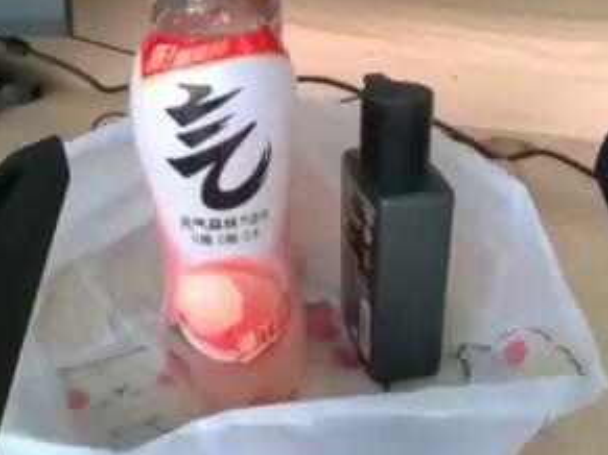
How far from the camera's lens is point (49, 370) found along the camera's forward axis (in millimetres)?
357

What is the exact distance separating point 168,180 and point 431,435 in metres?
0.136

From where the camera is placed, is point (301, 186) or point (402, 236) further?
point (301, 186)

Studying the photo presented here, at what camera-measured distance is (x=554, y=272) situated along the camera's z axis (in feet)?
1.040

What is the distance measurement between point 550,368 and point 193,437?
154 millimetres

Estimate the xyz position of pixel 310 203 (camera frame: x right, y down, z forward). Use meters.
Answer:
(0.004, -0.014, 0.406)

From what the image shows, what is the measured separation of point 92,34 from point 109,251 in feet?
1.199

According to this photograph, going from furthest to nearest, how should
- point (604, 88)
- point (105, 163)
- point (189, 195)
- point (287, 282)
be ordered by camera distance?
point (604, 88)
point (105, 163)
point (287, 282)
point (189, 195)

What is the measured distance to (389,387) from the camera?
13.48 inches

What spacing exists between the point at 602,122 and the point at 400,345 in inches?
13.84

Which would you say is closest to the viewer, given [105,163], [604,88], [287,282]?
[287,282]

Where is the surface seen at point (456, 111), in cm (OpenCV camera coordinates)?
(13.7, -10.4, 62.2)

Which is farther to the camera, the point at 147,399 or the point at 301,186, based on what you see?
the point at 301,186

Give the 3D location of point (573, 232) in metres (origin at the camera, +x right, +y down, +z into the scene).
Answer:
(0.179, 0.003, 0.466)

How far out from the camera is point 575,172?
0.538 metres

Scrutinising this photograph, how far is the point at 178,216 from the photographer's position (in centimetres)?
27.0

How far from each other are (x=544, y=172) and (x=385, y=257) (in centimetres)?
28.5

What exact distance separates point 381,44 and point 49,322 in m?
0.380

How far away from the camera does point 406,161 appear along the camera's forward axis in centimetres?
30.2

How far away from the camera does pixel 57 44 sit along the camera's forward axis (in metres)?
0.743

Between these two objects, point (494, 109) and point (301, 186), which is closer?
point (301, 186)

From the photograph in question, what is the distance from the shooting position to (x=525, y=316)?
323 millimetres

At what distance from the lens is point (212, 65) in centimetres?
23.8
